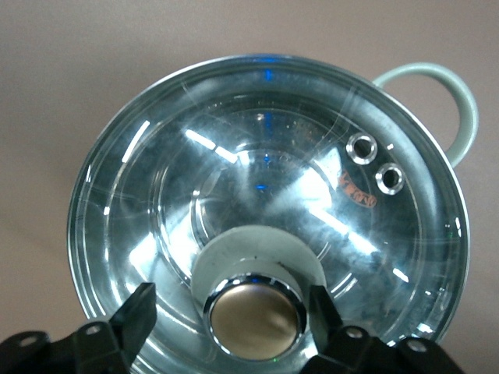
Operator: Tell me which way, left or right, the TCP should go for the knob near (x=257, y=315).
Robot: right
